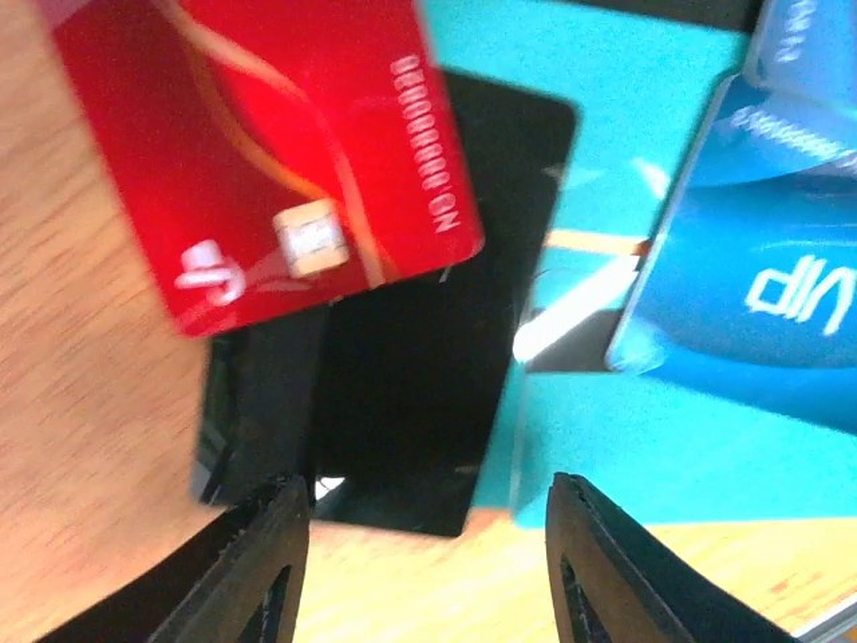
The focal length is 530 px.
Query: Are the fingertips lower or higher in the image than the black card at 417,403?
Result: Lower.
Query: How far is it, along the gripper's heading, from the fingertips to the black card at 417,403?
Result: 1.0cm.
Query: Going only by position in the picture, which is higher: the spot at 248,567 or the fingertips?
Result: The fingertips.
